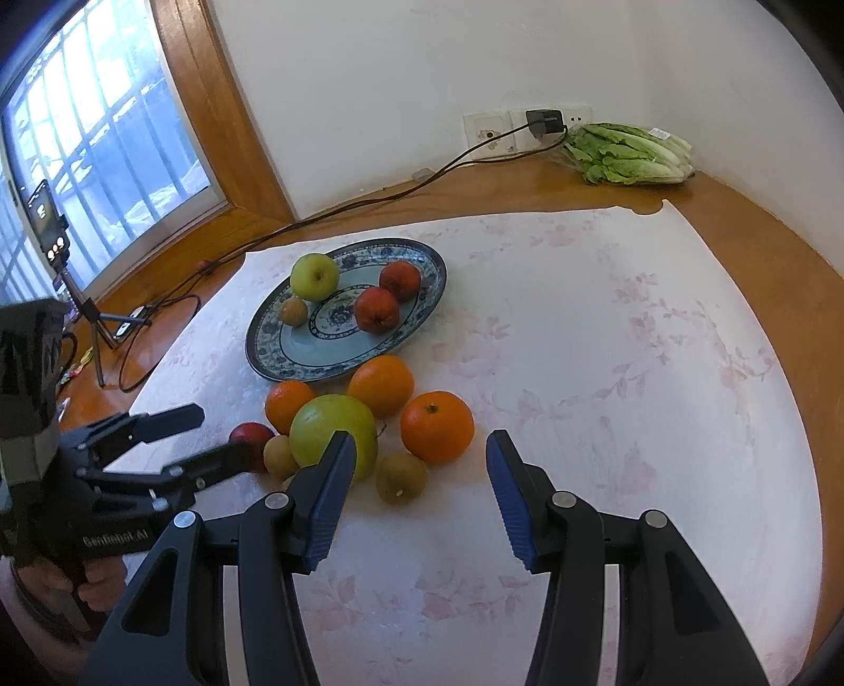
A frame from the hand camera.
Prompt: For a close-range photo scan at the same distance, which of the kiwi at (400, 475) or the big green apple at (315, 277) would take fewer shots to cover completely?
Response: the kiwi

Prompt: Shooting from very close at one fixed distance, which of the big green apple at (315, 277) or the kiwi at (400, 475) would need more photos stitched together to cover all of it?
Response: the big green apple

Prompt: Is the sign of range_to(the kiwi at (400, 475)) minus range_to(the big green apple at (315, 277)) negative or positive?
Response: negative

